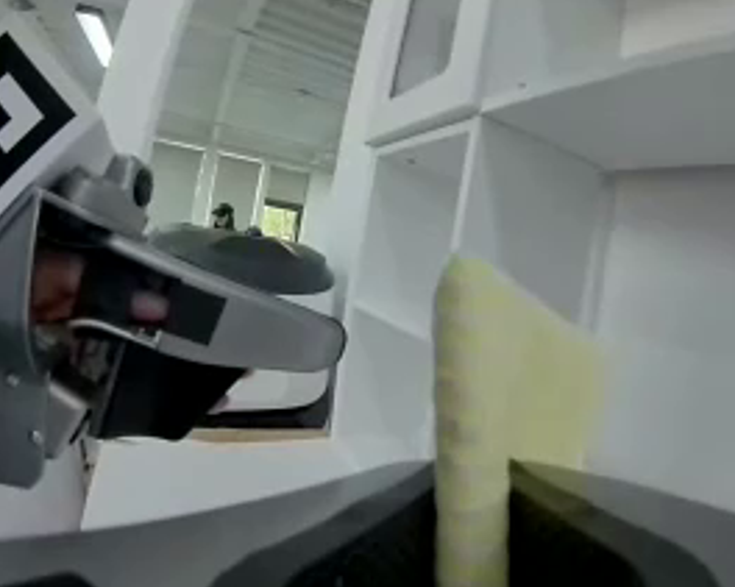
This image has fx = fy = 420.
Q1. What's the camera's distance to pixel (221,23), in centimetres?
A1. About 270.7 cm.

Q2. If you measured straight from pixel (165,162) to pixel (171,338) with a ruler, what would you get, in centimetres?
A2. About 575.9 cm.

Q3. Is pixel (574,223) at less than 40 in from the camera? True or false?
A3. True.

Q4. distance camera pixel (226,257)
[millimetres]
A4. About 1001 mm.

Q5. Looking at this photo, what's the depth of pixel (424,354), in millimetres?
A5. About 737 mm.

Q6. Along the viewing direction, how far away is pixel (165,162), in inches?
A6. About 200.5 in.

